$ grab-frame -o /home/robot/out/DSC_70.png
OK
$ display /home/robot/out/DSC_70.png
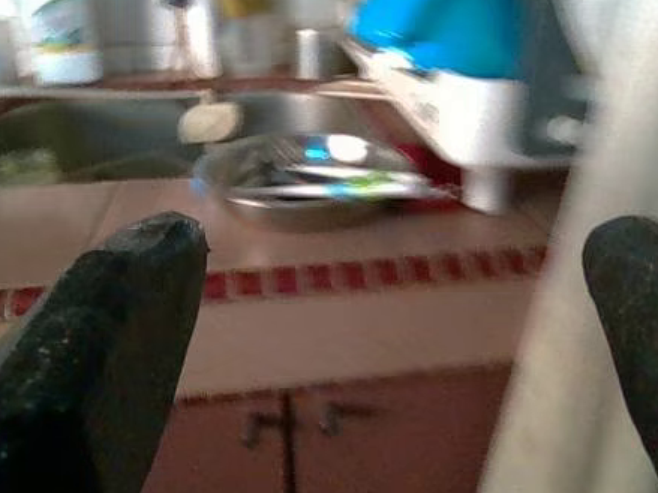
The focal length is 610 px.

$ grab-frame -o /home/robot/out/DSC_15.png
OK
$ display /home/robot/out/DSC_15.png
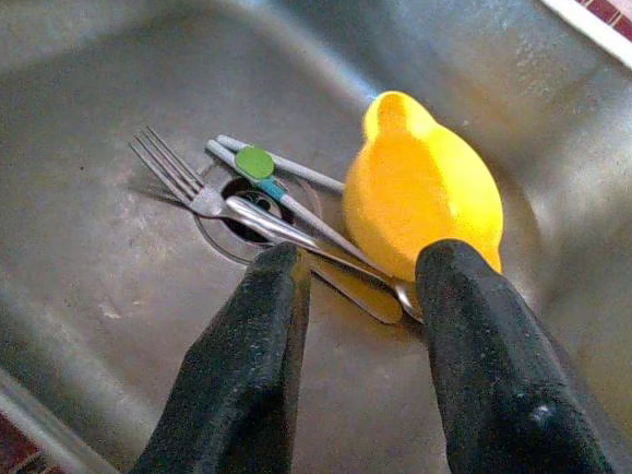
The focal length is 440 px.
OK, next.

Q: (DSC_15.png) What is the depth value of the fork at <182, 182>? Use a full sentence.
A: From where the picture was taken, the fork at <182, 182> is about 268 millimeters away.
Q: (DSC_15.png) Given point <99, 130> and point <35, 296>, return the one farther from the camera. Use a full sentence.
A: Checking point <99, 130> against point <35, 296>, the farther from the camera turns out to be point <99, 130>.
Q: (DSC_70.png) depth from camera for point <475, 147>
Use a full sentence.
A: The estimated depth of point <475, 147> from the camera is 361 millimeters.
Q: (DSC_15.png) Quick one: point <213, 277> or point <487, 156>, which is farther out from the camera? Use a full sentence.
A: Comparing point <213, 277> and point <487, 156>, the more distant object is point <487, 156>.
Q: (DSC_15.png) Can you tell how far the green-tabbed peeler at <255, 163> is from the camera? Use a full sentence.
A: The range from the camera to the green-tabbed peeler at <255, 163> is 284 millimeters.
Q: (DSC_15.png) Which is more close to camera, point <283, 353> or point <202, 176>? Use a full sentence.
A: The nearer to the camera, of point <283, 353> and point <202, 176>, is point <283, 353>.
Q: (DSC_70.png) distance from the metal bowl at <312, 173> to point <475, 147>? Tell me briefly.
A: Straight-line distance, the metal bowl at <312, 173> to point <475, 147>: 115 millimeters.
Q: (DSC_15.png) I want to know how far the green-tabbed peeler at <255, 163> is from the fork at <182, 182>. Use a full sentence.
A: The 3D distance between the green-tabbed peeler at <255, 163> and the fork at <182, 182> comes to 47 millimeters.
